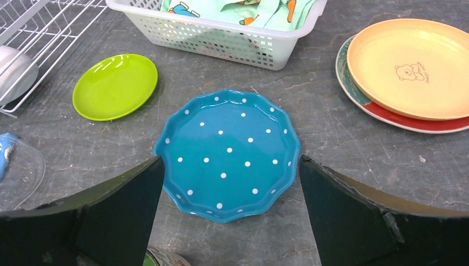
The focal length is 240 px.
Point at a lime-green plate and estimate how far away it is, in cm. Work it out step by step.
Pixel: (114, 88)
Opposite edges: (74, 107), (155, 67)
Size in pixels = √((155 − 74)² + (107 − 67)²) = 90 px
True size ≈ 15.0 cm
Distance from the camera = focal length × true size ÷ size in pixels = 240 × 15.0 ÷ 90 = 40.0 cm
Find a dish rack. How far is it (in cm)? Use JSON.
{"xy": [28, 18], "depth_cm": 40.3}
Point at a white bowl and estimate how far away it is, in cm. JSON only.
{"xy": [15, 71], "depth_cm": 40.0}
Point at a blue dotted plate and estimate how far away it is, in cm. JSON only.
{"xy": [227, 146], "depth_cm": 33.9}
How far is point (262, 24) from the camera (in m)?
0.405
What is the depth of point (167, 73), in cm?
43.9
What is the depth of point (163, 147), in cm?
33.9
